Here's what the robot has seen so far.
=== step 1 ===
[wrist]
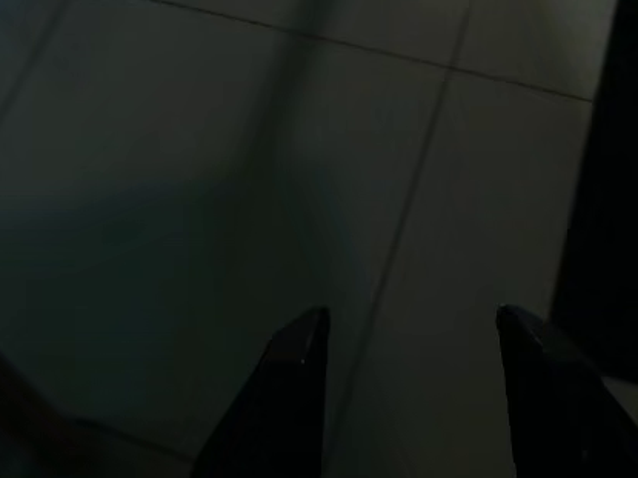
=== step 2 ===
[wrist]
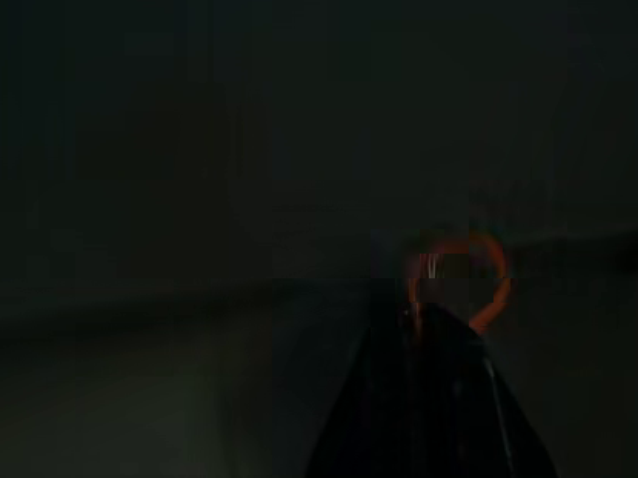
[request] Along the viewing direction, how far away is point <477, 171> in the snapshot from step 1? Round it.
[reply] 78 cm
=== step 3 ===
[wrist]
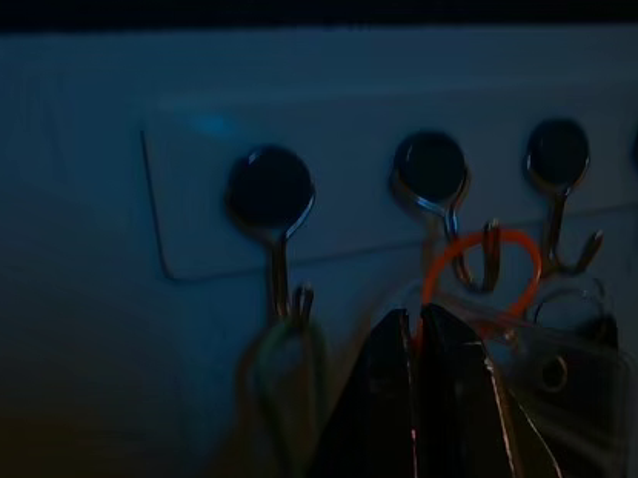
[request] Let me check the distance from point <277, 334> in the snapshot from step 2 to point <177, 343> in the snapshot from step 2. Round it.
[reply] 14 cm
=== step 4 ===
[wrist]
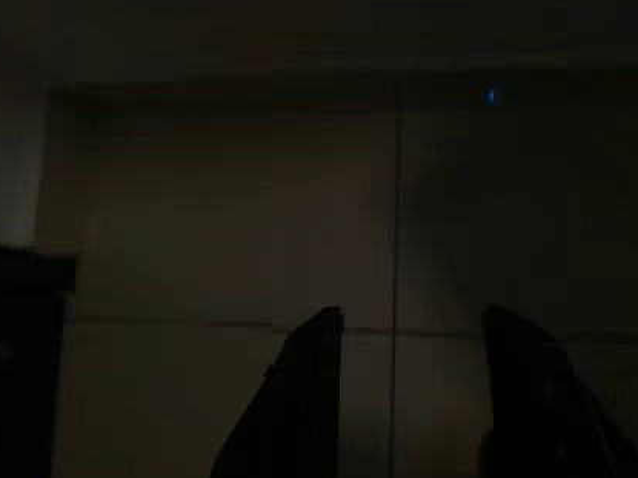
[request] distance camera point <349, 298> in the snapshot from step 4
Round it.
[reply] 68 cm
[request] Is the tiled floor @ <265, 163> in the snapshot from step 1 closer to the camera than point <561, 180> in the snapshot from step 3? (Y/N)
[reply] N
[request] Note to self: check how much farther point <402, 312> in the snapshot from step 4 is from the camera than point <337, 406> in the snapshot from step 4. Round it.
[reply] 58 cm
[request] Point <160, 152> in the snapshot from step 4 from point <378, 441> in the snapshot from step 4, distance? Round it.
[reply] 45 cm
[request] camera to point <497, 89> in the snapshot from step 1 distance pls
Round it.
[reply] 81 cm
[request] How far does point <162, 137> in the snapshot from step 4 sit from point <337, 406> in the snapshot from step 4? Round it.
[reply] 77 cm
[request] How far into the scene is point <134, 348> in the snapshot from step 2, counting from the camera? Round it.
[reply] 87 cm
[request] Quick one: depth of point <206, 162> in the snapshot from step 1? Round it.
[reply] 83 cm
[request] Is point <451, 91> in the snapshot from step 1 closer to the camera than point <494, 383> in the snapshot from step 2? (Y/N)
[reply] N
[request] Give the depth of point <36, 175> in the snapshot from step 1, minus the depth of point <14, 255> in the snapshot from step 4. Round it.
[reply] 19 cm
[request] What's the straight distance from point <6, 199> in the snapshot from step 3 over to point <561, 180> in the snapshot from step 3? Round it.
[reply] 13 cm
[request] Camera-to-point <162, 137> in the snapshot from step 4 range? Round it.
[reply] 82 cm
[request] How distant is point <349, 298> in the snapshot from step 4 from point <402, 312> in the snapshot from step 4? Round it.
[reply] 6 cm
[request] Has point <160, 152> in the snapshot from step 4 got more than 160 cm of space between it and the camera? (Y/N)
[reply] N
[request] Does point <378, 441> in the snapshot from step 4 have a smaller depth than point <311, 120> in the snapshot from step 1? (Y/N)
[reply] Y
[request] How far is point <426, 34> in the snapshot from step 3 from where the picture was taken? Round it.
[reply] 15 cm
